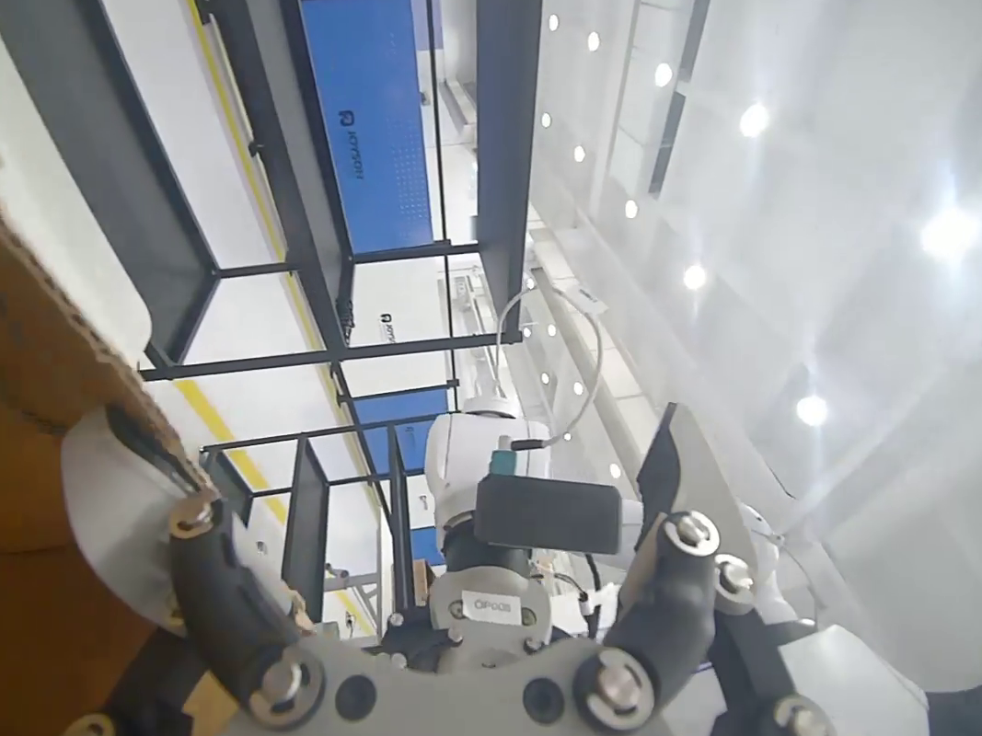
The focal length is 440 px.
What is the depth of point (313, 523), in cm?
160.8
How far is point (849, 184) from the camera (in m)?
3.536
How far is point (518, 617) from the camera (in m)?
0.246
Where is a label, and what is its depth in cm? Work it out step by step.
Position in the image: (484, 607)
Opposite edges: (463, 604), (521, 611)
Span in pixels = √((521 - 463)² + (611 - 604)²) = 58 px
True span ≈ 3.3 cm
Depth = focal length × true span / span in pixels = 440 × 3.3 / 58 = 25.0 cm
